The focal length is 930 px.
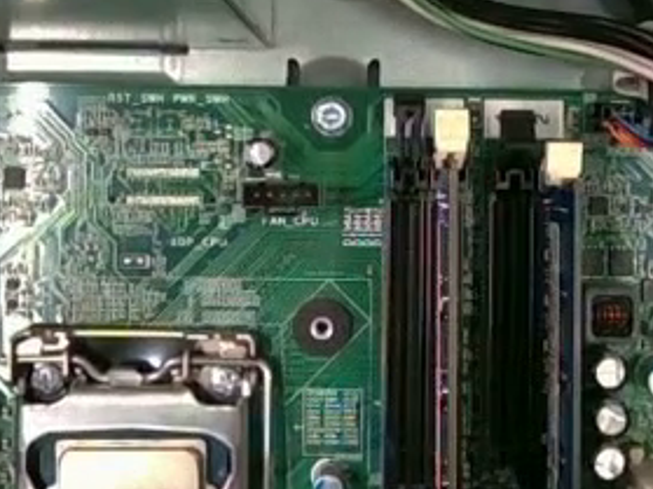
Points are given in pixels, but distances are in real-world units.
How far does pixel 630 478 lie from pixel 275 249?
83 mm

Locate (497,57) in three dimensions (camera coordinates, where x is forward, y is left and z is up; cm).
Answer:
(19.4, -3.6, 4.0)

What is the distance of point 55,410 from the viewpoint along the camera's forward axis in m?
0.192

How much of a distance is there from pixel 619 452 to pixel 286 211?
0.081 m

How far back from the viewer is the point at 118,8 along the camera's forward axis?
151 millimetres

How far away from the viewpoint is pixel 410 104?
0.595 ft

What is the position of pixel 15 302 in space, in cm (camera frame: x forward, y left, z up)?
(19.5, 6.3, -1.2)

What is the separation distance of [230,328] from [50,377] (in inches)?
1.47

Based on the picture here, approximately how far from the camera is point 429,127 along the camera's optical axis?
18.2 centimetres

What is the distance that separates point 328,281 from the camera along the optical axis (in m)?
0.191

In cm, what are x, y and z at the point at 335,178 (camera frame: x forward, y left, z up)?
(19.0, -0.2, 1.4)

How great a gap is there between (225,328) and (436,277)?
4.5cm

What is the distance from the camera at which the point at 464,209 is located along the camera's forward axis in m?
0.180

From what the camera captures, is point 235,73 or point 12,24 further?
point 235,73

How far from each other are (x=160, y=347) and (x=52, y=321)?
0.023 meters

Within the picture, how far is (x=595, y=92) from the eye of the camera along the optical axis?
18.7 cm

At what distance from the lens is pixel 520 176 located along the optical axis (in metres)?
0.175

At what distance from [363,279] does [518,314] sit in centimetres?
3.2

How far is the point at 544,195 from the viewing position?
17.3cm
